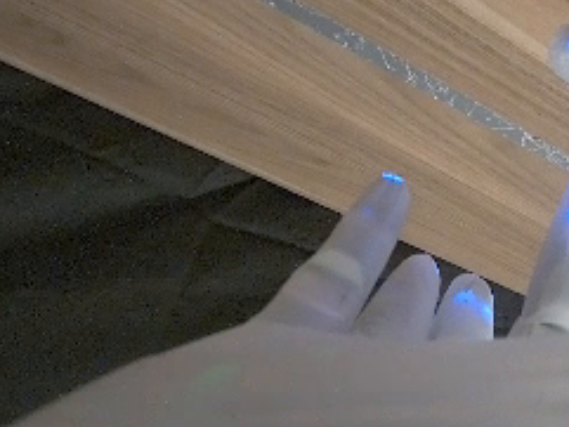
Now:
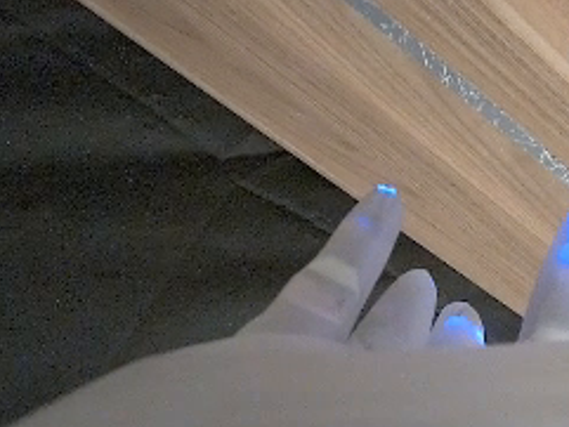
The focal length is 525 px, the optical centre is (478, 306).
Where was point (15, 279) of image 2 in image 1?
[4, 368]
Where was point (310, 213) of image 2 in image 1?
[291, 235]
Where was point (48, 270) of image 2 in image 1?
[36, 351]
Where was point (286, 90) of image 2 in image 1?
[245, 117]
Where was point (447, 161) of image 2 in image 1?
[424, 160]
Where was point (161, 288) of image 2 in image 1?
[156, 346]
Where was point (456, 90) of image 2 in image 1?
[424, 88]
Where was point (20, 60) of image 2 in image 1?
out of view
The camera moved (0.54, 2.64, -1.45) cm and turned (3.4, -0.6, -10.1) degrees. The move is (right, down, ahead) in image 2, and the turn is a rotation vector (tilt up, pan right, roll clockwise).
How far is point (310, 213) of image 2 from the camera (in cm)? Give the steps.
Match in image 1: (291, 235)
Lens distortion: small, but non-square pixels can throw off triangulation
Estimated depth ≈ 60.1 cm
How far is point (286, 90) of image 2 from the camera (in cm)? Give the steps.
Match in image 1: (245, 117)
Lens distortion: small, but non-square pixels can throw off triangulation
Estimated depth ≈ 50.2 cm
